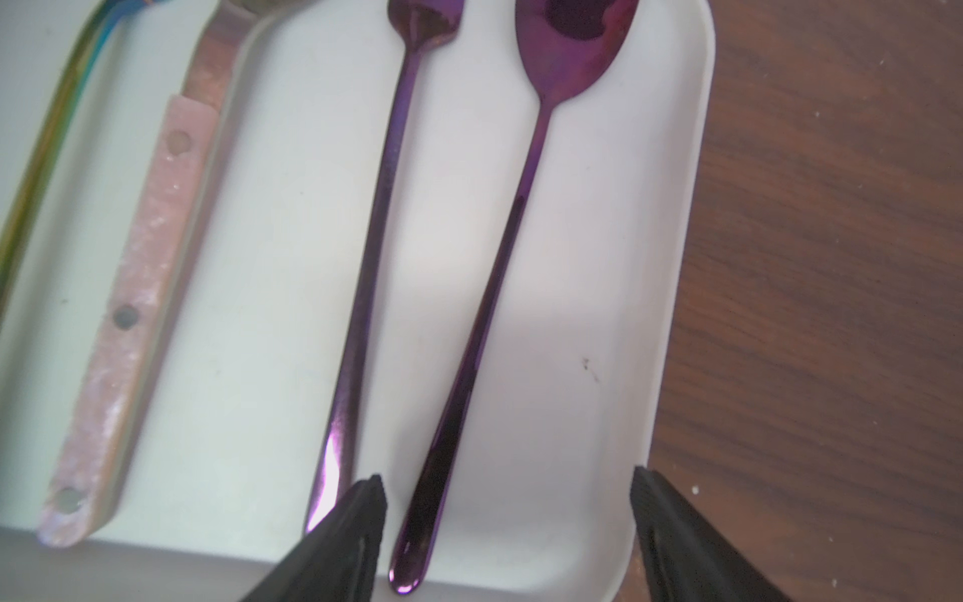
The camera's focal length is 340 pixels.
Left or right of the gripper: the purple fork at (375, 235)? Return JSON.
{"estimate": "left"}
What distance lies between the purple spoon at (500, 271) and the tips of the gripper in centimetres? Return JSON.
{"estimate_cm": 6.3}
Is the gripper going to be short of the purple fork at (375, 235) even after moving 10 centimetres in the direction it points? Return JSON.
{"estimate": false}
